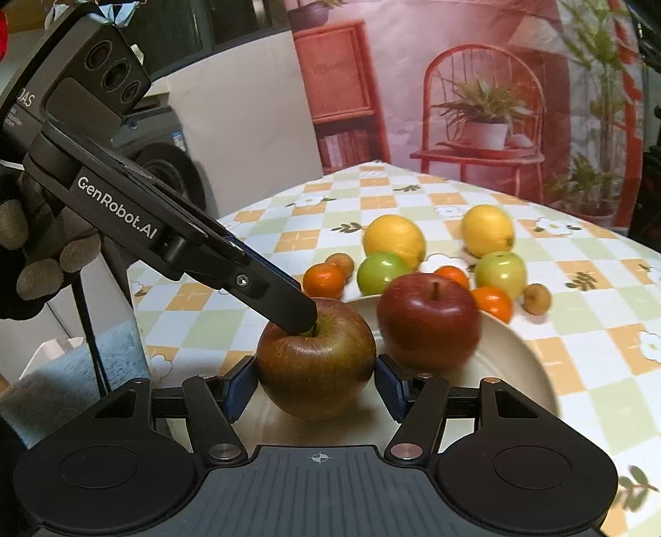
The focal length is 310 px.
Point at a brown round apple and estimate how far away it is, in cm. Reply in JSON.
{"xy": [313, 374], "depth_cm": 12.3}
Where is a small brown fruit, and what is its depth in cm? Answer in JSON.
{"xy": [538, 299], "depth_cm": 20.4}
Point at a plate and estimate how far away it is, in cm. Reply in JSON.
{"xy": [501, 355], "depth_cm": 17.7}
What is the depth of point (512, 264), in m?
0.215
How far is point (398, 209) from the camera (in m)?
0.436
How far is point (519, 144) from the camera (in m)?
0.733
